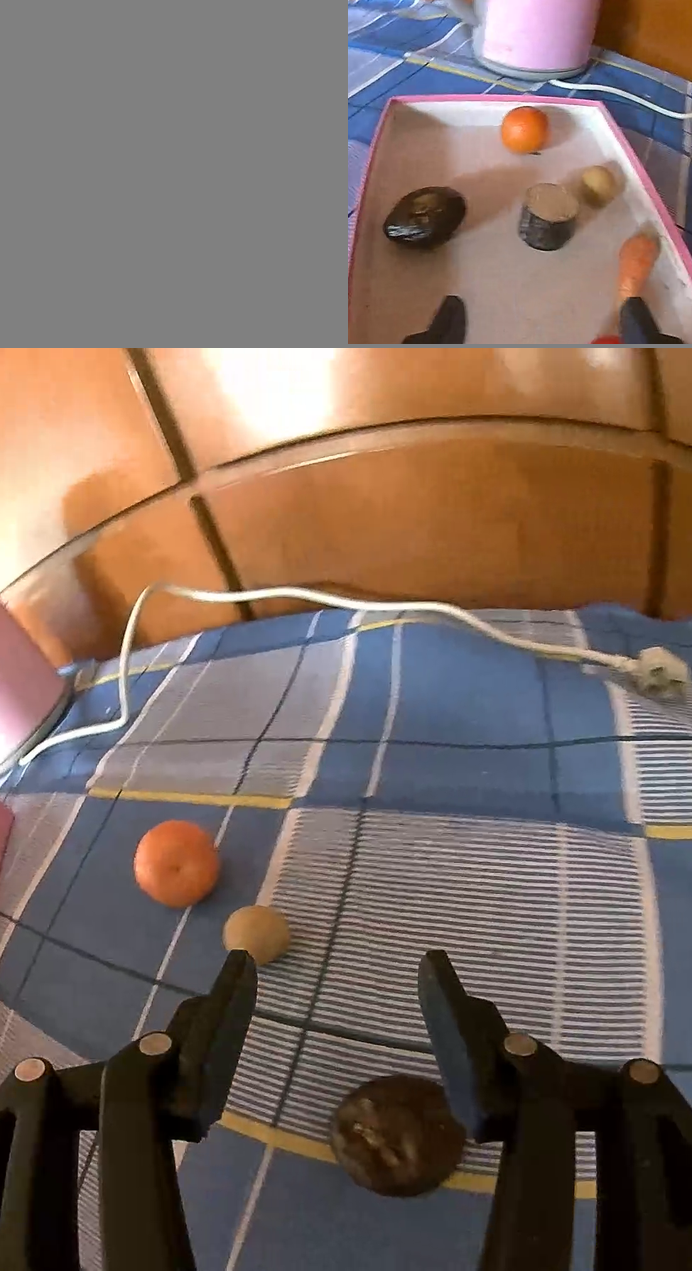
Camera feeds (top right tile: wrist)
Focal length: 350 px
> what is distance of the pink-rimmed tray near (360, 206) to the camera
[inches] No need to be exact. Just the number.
7
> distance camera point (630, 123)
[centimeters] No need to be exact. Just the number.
35
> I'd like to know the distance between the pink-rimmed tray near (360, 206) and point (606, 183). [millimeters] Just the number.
161
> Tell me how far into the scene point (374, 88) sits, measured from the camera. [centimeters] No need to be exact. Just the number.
36
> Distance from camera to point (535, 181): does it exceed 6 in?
yes
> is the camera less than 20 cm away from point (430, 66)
no
